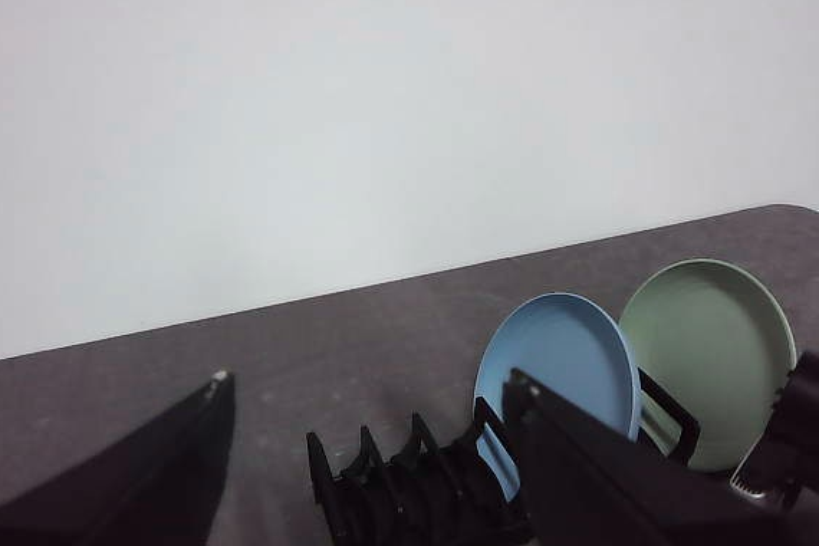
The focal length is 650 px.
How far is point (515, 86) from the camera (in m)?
0.901
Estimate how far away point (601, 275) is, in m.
0.948
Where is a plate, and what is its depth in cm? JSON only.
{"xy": [709, 332], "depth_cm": 63.2}
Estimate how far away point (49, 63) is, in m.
0.741
